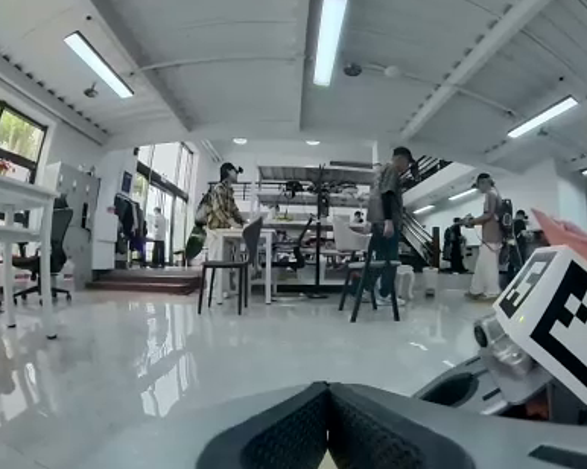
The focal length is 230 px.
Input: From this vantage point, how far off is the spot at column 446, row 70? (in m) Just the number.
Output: 2.30
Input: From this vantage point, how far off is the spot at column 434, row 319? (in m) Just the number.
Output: 1.52
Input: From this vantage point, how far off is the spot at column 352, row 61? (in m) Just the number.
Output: 2.52
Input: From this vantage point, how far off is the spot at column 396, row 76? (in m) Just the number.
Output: 2.33
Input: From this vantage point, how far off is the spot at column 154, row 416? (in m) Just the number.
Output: 0.47
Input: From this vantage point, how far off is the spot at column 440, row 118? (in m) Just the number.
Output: 3.25
